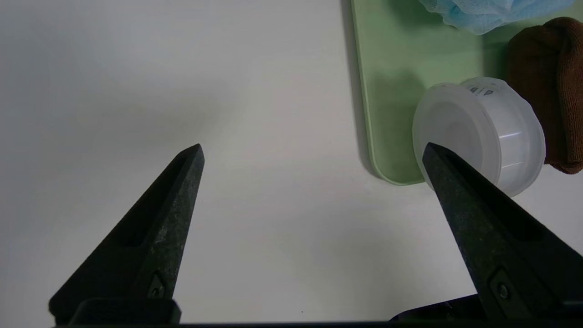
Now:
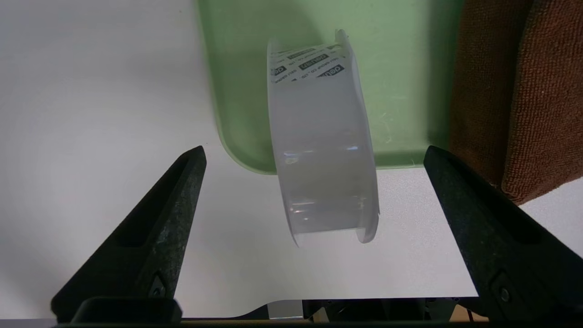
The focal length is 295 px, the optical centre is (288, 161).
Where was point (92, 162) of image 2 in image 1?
[258, 194]
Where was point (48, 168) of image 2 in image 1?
[219, 204]
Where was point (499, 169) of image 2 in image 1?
[563, 150]
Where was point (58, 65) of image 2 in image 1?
[248, 119]
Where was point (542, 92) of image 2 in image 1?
[576, 100]
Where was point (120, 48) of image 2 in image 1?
[296, 104]
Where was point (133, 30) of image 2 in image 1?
[307, 92]
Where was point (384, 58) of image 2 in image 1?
hidden
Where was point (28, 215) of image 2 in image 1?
[187, 254]
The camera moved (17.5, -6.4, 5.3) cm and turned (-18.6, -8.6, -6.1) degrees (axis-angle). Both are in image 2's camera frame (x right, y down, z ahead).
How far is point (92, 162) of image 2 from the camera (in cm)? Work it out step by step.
In image 1: (258, 194)
Lens distortion: small
Without the rotation = (258, 194) rotated by (18.6, 8.6, 6.1) degrees = (304, 96)
Parallax in x = 304 - 92 = 212 px
Pixels from centre = 304 - 288 = 16 px
Depth = (focal length × move right - pixels from centre × move ahead) / parallax = (295 × 17.5 - 16 × 5.3) / 212 = (5162.5 - 84.8) / 212 = 5077.7 / 212 = 24.0 cm
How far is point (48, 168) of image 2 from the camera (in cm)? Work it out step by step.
In image 1: (219, 204)
Lens distortion: small
Without the rotation = (219, 204) rotated by (18.6, 8.6, 6.1) degrees = (265, 102)
Parallax in x = 265 - 48 = 217 px
Pixels from centre = 265 - 288 = -23 px
Depth = (focal length × move right - pixels from centre × move ahead) / parallax = (295 × 17.5 - (-23) × 5.3) / 217 = (5162.5 - (-121.9)) / 217 = 5284.4 / 217 = 24.4 cm
